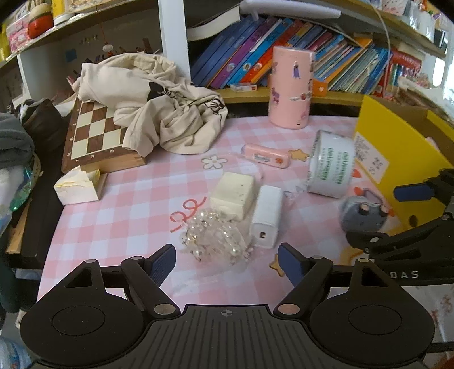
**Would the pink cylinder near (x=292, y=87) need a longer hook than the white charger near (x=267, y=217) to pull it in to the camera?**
Yes.

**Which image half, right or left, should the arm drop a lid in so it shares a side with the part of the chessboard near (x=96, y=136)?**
Left.

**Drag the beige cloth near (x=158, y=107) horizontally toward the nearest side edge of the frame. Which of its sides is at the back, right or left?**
Right.

